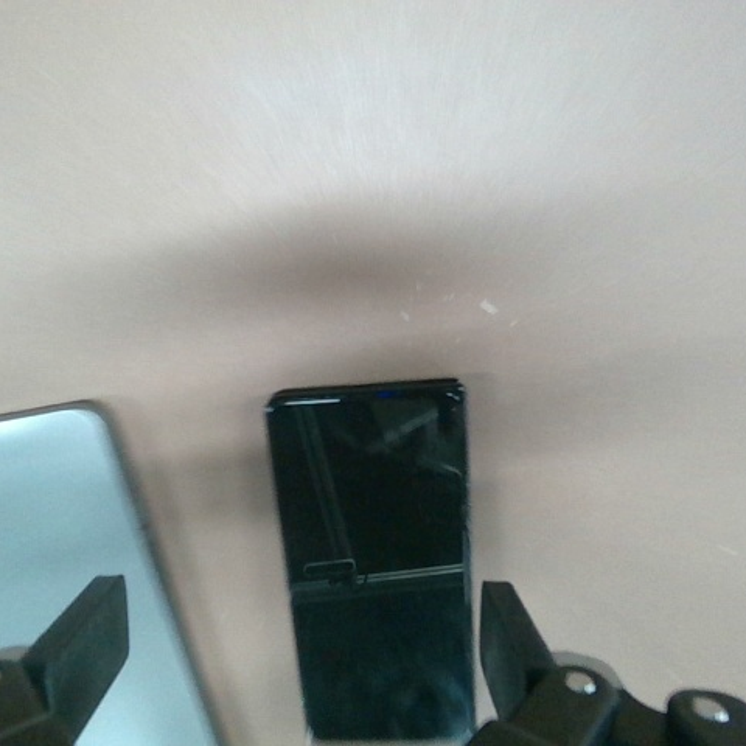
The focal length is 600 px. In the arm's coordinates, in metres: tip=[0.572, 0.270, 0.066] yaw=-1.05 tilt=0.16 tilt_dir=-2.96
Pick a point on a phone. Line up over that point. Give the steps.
Phone: pixel (369, 459)
Spot straight below the gripper: (328, 493)
Gap right in the image: about 0.015 m
Gap up in the image: about 0.013 m
Image right, in the arm's axes = (cos(yaw), sin(yaw)) = (cos(-1.05), sin(-1.05)) = (0.498, -0.867)
Image up, in the arm's axes = (-sin(yaw), cos(yaw)) = (0.867, 0.498)
Move = gap right * image right + gap up * image up = 0.015 * (0.498, -0.867) + 0.013 * (0.867, 0.498) = (0.019, -0.007) m
Target = tip + move = (0.572, 0.270) + (0.019, -0.007) = (0.591, 0.263) m
Length of the move = sqrt(0.019^2 + (-0.007)^2) = 0.02025 m
Lined up already (within 0.02 m)? 0.02025 >= 0.02, so no
